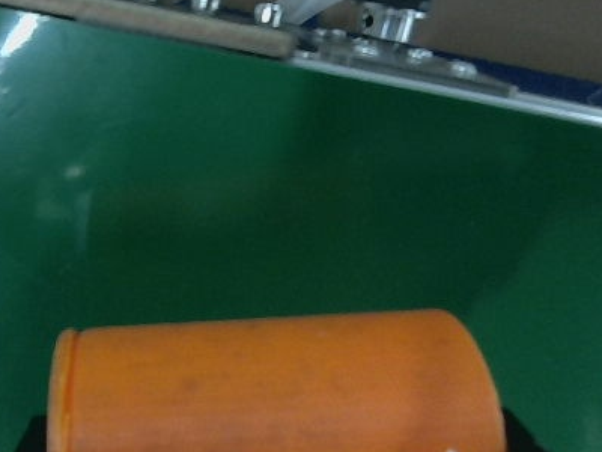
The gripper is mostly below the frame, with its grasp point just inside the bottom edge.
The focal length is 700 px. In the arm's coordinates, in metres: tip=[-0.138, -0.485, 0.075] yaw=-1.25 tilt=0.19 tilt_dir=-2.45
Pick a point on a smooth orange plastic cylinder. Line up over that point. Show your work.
Smooth orange plastic cylinder: pixel (324, 427)
Going straight down, the gripper lands at: (253, 383)
Offset right in the image ≈ 0.006 m
Offset up in the image ≈ 0.024 m, ignoring height (the point only appears below the landing spot because of the viewpoint)
Image right, in the arm's axes = (cos(yaw), sin(yaw)) = (cos(-1.25), sin(-1.25)) = (0.315, -0.949)
Image up, in the arm's axes = (-sin(yaw), cos(yaw)) = (0.949, 0.315)
Move = offset right · image right + offset up · image up = 0.006 · (0.315, -0.949) + 0.024 · (0.949, 0.315) = (0.025, 0.002) m
Target = tip + move = (-0.138, -0.485) + (0.025, 0.002) = (-0.113, -0.483) m
Distance to move = √(0.025² + 0.002²) = 0.025 m
Lined up already (within 0.02 m)? 0.025 ≥ 0.02, so no
